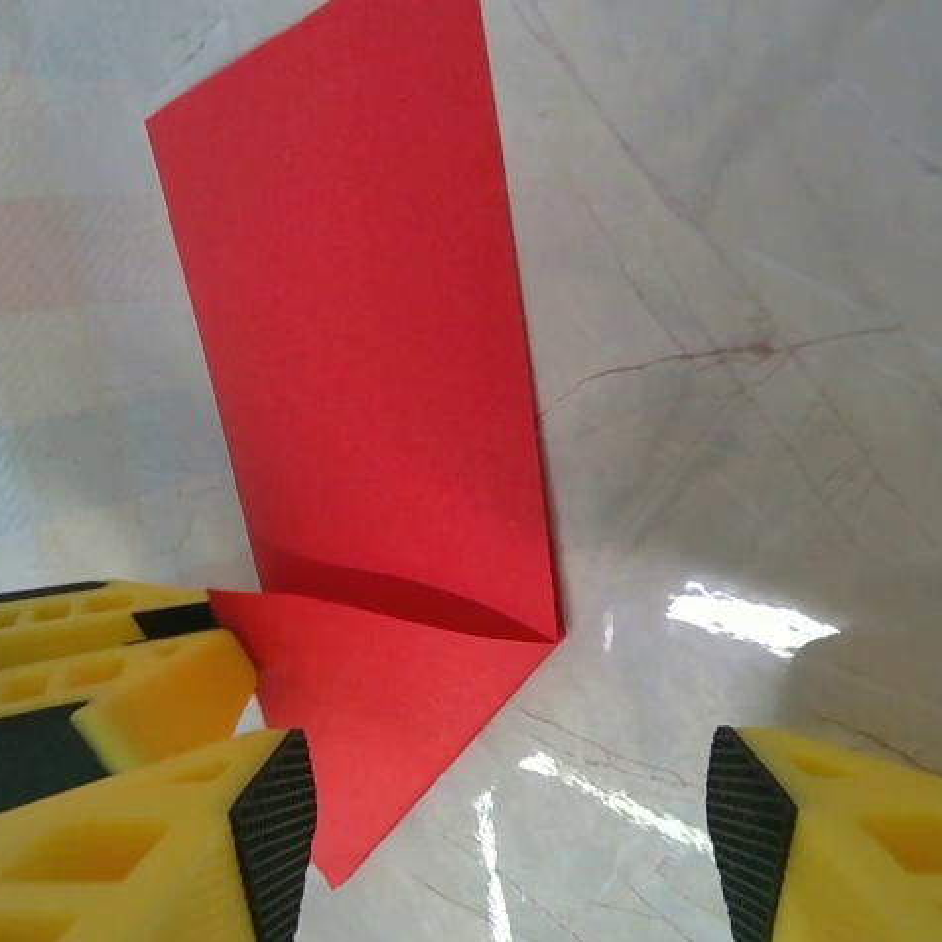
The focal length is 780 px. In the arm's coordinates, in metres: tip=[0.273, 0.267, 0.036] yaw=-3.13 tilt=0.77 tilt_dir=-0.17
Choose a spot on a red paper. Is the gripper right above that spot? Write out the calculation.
Red paper: at (334, 178)
Spot straight below the gripper: (638, 675)
Gap right in the image ≈ -0.062 m
Gap up in the image ≈ 0.069 m
Image right, in the arm's axes = (cos(yaw), sin(yaw)) = (cos(-3.13), sin(-3.13)) = (-1.000, -0.012)
Image up, in the arm's axes = (-sin(yaw), cos(yaw)) = (0.012, -1.000)
Move = gap right × image right + gap up × image up = -0.062 × (-1.000, -0.012) + 0.069 × (0.012, -1.000) = (0.063, -0.068) m
Target = tip + move = (0.273, 0.267) + (0.063, -0.068) = (0.336, 0.199) m
Length of the move = √(0.063² + (-0.068)²) = 0.093 m
Lined up (within 0.02 m)? 0.093 ≥ 0.02, so no
